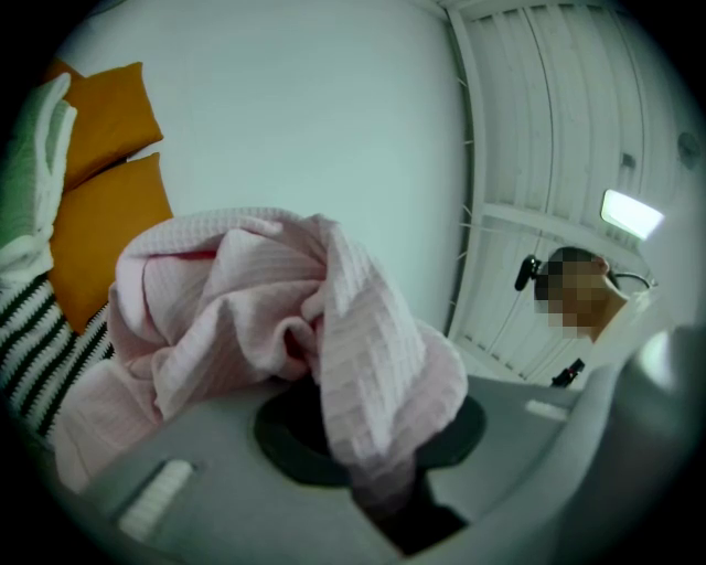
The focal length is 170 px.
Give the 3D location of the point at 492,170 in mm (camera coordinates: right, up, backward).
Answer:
(1315, 1067, -1143)

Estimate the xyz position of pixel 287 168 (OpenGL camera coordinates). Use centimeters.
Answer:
(-32.5, 54.5, -67.6)

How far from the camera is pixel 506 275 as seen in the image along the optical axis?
1.499 meters

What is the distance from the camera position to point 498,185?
120.0 cm

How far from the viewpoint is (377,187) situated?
969mm

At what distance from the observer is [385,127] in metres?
0.803

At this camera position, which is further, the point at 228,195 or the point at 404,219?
the point at 404,219

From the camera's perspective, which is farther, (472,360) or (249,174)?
(472,360)

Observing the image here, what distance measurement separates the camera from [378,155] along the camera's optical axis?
87.3cm

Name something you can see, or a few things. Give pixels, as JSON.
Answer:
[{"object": "cloth", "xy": [276, 320]}]

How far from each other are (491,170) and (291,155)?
1.726 meters

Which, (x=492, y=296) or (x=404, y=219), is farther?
(x=492, y=296)

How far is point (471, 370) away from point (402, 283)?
2.360 m

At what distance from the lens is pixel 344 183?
860 mm

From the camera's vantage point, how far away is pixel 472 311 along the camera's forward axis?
212.2 cm

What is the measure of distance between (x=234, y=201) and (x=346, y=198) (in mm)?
591

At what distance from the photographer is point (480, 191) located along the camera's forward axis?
1.242m

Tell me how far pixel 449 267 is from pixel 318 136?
1836 millimetres
